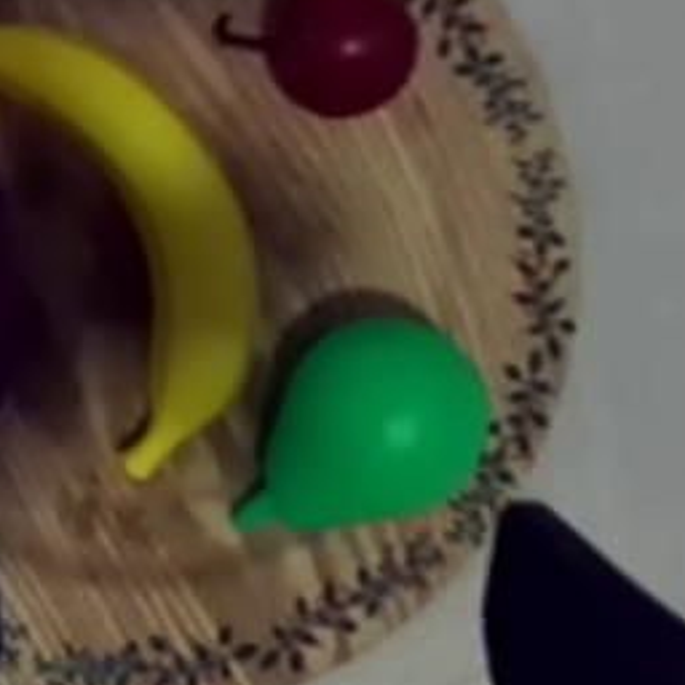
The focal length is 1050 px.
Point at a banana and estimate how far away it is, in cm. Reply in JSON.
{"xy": [38, 62], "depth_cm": 29.2}
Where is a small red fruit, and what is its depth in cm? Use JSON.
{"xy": [338, 28], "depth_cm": 30.3}
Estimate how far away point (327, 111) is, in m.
0.325
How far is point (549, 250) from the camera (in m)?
0.366
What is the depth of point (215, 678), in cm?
34.9
